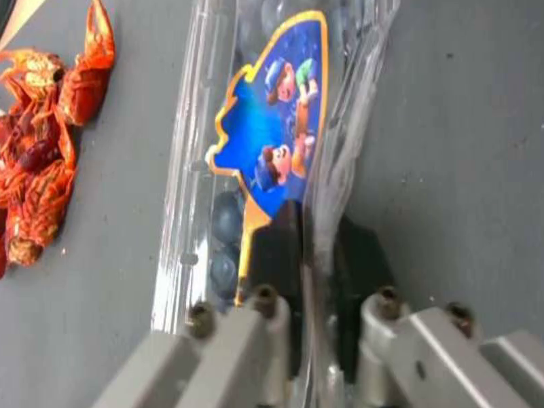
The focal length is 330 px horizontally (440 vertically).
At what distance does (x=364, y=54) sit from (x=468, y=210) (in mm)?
65

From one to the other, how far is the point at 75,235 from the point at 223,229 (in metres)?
0.170

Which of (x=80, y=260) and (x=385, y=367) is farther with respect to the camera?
(x=80, y=260)

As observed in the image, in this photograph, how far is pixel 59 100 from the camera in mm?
270

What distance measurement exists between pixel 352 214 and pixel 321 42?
0.057m

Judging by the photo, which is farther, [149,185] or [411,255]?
[149,185]

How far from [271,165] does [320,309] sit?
0.169 ft

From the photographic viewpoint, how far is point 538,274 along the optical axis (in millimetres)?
96

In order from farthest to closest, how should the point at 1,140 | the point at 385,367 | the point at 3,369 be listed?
the point at 1,140
the point at 3,369
the point at 385,367

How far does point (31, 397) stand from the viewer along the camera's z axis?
25.5 centimetres

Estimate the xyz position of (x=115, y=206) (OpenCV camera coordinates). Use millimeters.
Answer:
(-114, 2, 241)

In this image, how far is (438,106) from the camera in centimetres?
12.4

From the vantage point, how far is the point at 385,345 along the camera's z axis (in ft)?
0.278

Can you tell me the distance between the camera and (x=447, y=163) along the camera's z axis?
0.387 ft

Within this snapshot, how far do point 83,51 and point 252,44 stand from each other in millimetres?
253

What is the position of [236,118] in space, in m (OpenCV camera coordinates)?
(-0.017, -0.030, 0.159)

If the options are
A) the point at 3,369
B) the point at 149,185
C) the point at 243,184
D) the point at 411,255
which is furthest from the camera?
the point at 3,369

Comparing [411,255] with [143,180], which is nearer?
[411,255]

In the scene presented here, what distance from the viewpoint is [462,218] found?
0.112m

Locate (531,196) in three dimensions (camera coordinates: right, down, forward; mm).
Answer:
(82, -2, 102)

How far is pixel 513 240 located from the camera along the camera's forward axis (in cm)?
10.2

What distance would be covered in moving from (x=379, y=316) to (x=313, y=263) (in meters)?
0.038

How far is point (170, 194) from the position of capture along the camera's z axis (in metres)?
0.206
